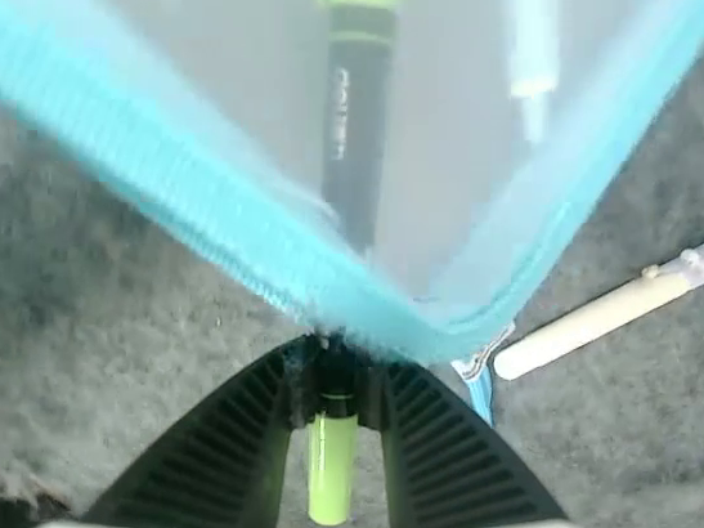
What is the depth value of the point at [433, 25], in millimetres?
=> About 170mm.
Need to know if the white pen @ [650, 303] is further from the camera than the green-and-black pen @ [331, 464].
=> Yes.
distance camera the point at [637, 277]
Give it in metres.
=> About 0.205m.
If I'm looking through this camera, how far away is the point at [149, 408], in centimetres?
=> About 23.7cm.
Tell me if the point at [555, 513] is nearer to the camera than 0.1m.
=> Yes.
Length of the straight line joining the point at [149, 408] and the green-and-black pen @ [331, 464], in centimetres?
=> About 13.0cm.
